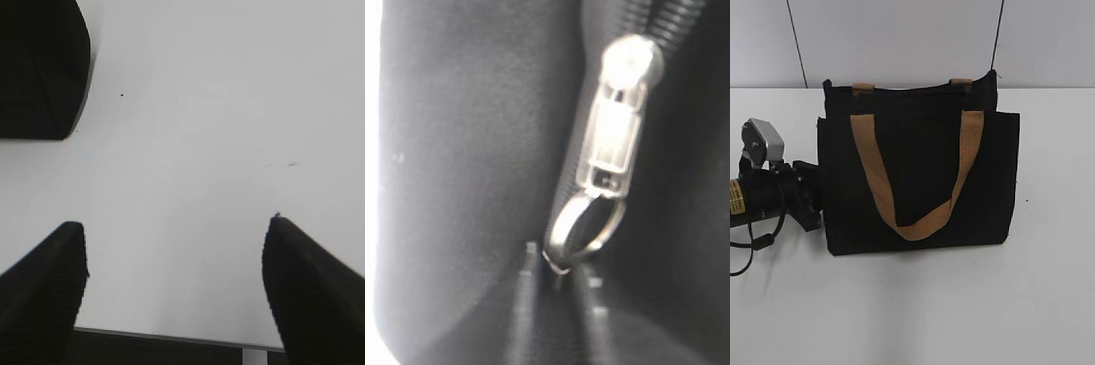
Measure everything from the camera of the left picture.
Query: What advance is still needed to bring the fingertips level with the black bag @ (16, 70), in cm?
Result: Looks like 27.5 cm.
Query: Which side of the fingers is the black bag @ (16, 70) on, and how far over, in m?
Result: Should be 0.147 m left.
